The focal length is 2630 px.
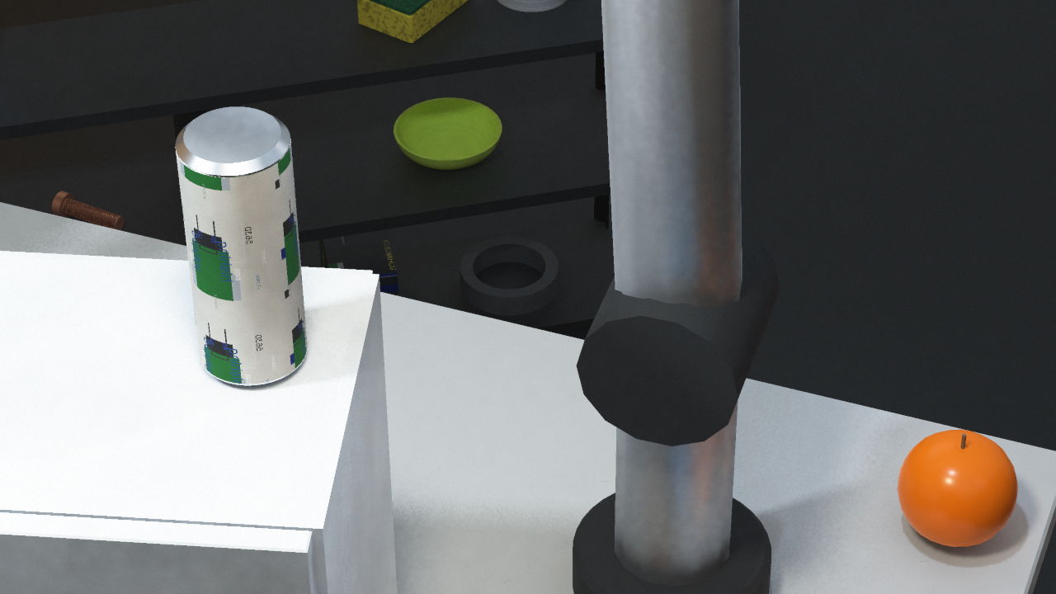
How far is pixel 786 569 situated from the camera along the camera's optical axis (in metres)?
1.563

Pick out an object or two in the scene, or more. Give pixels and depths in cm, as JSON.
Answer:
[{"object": "can", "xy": [242, 244], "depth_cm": 121.7}]

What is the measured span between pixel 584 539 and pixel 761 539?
0.339 feet

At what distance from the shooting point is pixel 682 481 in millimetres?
1453

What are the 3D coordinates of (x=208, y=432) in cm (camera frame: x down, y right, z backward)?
(6.5, -15.2, -125.1)

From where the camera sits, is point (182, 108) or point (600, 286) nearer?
point (182, 108)

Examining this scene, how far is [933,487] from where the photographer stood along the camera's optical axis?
1539 millimetres

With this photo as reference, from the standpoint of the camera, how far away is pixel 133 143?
2970mm

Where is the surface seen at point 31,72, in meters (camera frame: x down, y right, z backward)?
(-0.210, -0.463, -2.451)

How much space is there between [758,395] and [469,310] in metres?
1.048

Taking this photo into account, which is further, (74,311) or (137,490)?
(74,311)

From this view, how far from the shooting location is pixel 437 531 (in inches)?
62.60

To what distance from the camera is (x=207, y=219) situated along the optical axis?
3.973 feet

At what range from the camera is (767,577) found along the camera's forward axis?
59.86 inches

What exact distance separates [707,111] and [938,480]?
34.3 cm

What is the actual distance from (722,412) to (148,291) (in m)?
0.308

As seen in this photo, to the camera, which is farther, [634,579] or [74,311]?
[634,579]

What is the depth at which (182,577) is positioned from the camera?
1207mm
